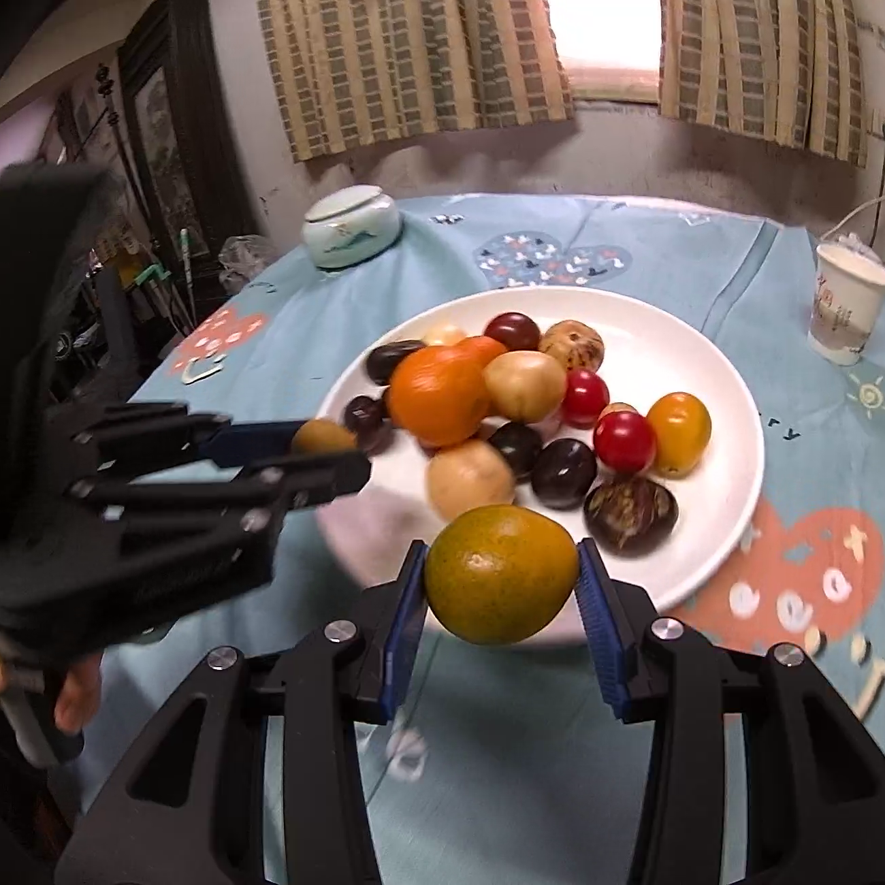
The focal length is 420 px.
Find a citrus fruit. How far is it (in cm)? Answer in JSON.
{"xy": [502, 570], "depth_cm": 9.7}
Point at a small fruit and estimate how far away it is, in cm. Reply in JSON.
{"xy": [524, 382], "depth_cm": 21.2}
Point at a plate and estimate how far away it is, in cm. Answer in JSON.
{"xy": [656, 355], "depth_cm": 26.6}
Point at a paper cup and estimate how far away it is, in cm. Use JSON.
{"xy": [845, 320], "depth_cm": 23.3}
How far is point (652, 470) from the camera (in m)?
0.219
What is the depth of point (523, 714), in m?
0.151
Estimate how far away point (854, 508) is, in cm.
18.0
